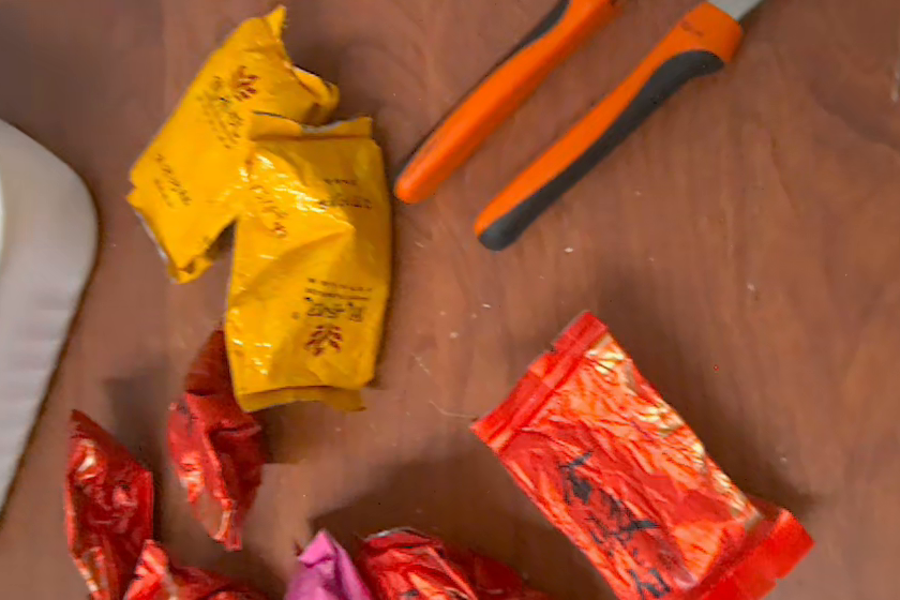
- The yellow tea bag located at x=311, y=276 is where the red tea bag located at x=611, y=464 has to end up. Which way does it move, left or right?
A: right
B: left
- B
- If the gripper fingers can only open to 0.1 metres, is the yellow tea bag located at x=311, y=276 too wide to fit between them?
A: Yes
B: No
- B
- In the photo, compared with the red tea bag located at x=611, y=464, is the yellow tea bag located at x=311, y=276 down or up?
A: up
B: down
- A
